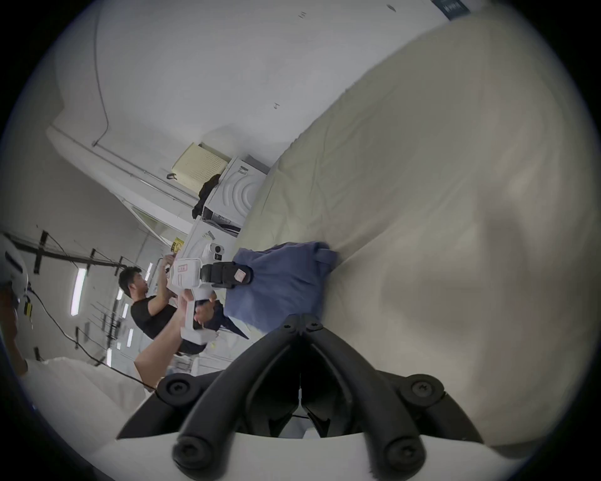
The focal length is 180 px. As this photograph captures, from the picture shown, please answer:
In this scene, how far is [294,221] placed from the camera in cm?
42.8

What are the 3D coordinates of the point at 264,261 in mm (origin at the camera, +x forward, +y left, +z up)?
(279, 58, -33)

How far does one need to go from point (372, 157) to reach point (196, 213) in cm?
156.9

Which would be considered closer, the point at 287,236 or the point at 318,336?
the point at 318,336

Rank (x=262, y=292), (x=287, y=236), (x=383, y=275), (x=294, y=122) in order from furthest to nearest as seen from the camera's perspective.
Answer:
(x=294, y=122) → (x=287, y=236) → (x=262, y=292) → (x=383, y=275)

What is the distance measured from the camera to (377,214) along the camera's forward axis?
0.681 feet

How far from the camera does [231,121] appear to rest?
1.174 metres

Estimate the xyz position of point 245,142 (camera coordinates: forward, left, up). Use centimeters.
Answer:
(136.9, 48.8, 87.0)

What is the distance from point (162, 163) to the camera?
66.95 inches

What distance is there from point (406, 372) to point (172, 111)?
2.092 meters

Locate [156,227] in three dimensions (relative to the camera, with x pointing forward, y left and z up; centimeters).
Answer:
(381.7, 395.7, 37.4)

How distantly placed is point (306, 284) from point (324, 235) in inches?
3.52

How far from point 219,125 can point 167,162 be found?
115.1 cm

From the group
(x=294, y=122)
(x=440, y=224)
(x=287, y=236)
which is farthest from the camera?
(x=294, y=122)

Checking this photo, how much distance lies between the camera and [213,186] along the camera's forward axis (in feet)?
4.082

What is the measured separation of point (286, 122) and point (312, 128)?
0.406 m

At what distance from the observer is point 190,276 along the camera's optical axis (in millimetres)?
304

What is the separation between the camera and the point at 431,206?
0.145m

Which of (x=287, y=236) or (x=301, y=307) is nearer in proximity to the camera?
(x=301, y=307)

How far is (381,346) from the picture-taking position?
0.440ft

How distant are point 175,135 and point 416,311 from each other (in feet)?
7.474

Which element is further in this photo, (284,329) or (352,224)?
(352,224)

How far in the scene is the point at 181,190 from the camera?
1.824 m
